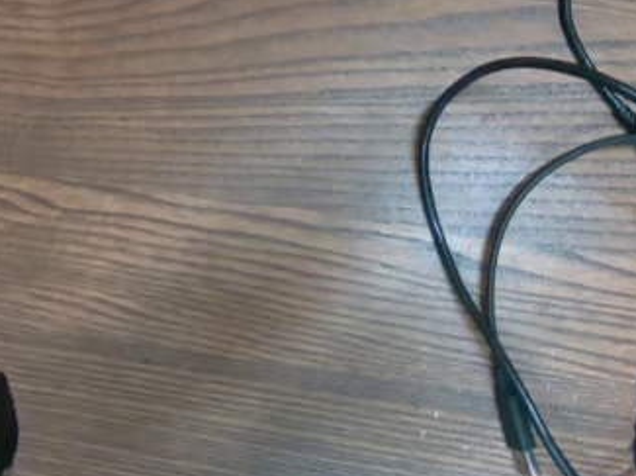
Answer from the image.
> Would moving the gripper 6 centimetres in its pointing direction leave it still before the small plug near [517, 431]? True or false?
true
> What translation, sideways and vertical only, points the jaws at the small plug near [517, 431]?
About 8.5 centimetres to the right and 15.8 centimetres down.
